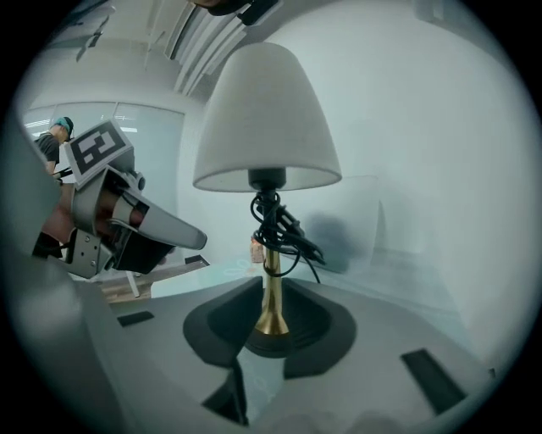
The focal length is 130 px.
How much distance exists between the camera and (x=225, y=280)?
305 millimetres

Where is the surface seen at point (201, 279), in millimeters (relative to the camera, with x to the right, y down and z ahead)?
(-191, 172, 300)

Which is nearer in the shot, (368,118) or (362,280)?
(362,280)

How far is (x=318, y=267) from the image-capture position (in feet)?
1.071

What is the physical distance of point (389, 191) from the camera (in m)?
0.316

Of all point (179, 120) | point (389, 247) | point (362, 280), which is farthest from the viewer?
point (179, 120)

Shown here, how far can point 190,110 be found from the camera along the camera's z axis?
1428 millimetres

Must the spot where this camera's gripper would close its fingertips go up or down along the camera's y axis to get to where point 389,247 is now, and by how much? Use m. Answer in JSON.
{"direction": "down", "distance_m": 0.050}

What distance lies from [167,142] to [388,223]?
2.279 metres

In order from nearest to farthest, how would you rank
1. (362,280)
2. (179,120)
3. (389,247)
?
(362,280), (389,247), (179,120)

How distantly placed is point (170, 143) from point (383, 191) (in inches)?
87.04

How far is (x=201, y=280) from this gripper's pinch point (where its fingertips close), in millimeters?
286

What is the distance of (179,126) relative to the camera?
4.550 ft

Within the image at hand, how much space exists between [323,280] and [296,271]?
0.251ft

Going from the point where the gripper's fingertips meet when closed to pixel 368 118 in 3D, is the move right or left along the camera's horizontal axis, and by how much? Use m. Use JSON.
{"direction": "right", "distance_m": 0.362}

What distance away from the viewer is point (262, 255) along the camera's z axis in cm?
37.6

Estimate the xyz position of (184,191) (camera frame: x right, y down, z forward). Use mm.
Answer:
(-1159, -316, 1491)

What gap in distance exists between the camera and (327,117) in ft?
1.453

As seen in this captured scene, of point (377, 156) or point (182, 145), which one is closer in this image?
point (377, 156)

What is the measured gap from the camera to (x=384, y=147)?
12.40 inches

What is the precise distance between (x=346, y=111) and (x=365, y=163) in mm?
237

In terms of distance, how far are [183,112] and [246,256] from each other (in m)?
2.295

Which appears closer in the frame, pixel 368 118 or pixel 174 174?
pixel 368 118

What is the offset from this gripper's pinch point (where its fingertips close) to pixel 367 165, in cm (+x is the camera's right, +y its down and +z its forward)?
(33.6, -22.4, 25.4)

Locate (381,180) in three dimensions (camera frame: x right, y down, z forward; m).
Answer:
(0.358, -0.116, 0.334)

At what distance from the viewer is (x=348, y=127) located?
15.34 inches

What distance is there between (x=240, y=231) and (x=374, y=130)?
970 mm
